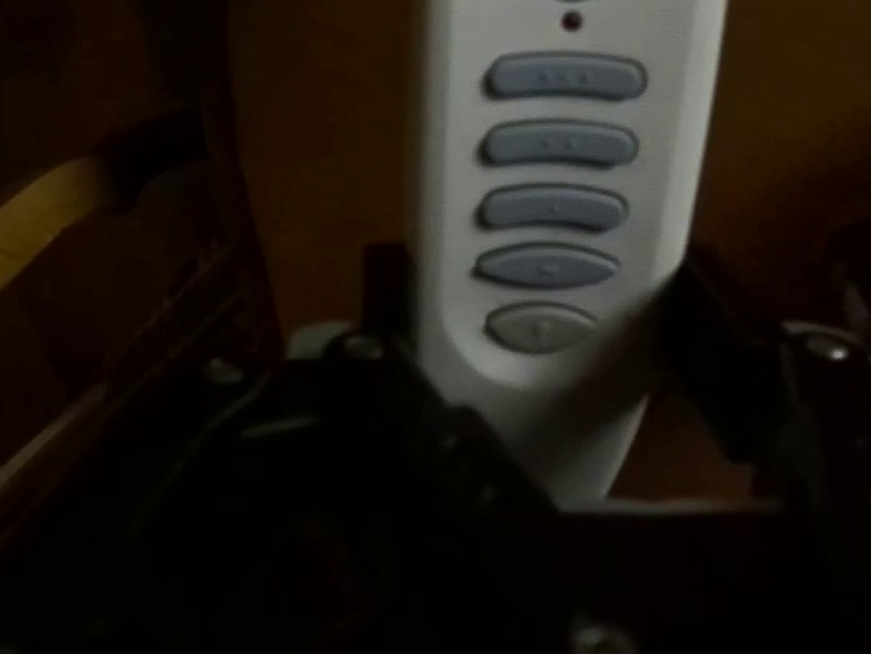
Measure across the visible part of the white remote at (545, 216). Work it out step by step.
Actual span: about 4.5 cm
Edge pixels: (414, 202), (689, 232)
Span in pixels = sqrt((689 - 414)^2 + (232 - 202)^2) = 277 px
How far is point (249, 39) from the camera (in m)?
0.389
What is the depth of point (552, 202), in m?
0.141
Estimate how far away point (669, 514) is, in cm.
9.7
